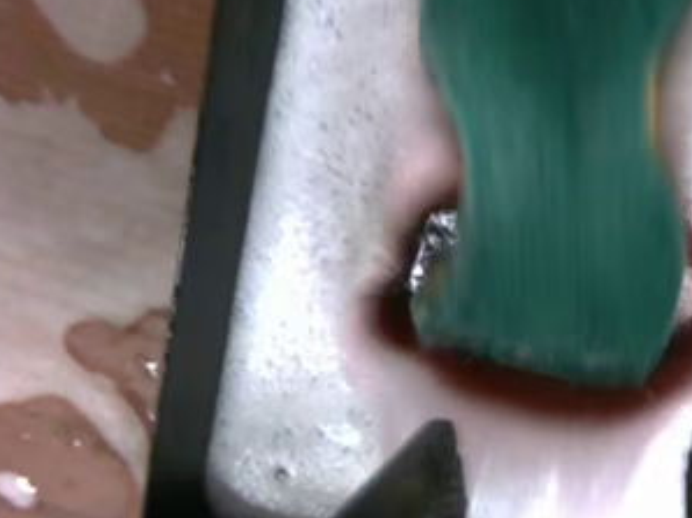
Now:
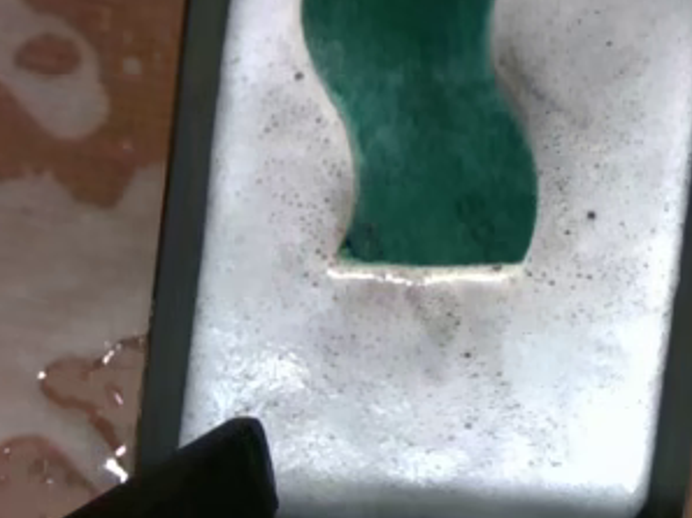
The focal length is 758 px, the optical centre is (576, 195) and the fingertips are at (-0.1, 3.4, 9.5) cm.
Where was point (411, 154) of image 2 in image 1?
[530, 200]
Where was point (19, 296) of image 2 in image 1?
[42, 242]
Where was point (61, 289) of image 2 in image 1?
[88, 240]
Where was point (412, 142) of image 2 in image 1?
[533, 186]
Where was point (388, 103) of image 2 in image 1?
[514, 128]
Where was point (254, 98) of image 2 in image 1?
[328, 45]
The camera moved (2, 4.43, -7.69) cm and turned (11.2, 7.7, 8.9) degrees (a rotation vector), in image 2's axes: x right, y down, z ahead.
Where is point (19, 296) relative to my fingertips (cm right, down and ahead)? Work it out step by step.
In image 1: (42, 242)
Lens distortion: small
Without the rotation = (42, 242) rotated by (-11.2, -7.7, -8.9) degrees = (-129, 515)
Disparity in y = 515 − 296 = 219 px
Pixels from centre = 515 − 195 = 320 px
Depth = (focal length × move down − pixels from centre × move ahead) ÷ disparity = (758 × 4.43 − 320 × (-7.69)) ÷ 219 = (3357.94 − (-2460.8)) ÷ 219 = 5818.74 ÷ 219 = 26.6 cm
Right of the camera ≈ -19.8 cm
Down from the camera ≈ 3.6 cm
From the fingertips = (right, down, depth) − fingertips = (-19.8, 3.6, 26.6) − (-0.1, 3.4, 9.5) = (-19.7, 0.2, 17.1) cm
Is that point where the fingertips would close? no
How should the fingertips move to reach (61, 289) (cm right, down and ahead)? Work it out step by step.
In image 1: (88, 240)
Lens distortion: small
Without the rotation = (88, 240) rotated by (-11.2, -7.7, -8.9) degrees = (-70, 502)
Disparity in y = 502 − 289 = 213 px
Pixels from centre = 502 − 195 = 307 px
Depth = (focal length × move down − pixels from centre × move ahead) ÷ disparity = (758 × 4.43 − 307 × (-7.69)) ÷ 213 = (3357.94 − (-2360.83)) ÷ 213 = 5718.77 ÷ 213 = 26.8 cm
Right of the camera ≈ -18.4 cm
Down from the camera ≈ 3.4 cm
From the fingertips = (right, down, depth) − fingertips = (-18.4, 3.4, 26.8) − (-0.1, 3.4, 9.5) = (-18.3, 0.0, 17.3) cm
Is that point where the fingertips would close? no
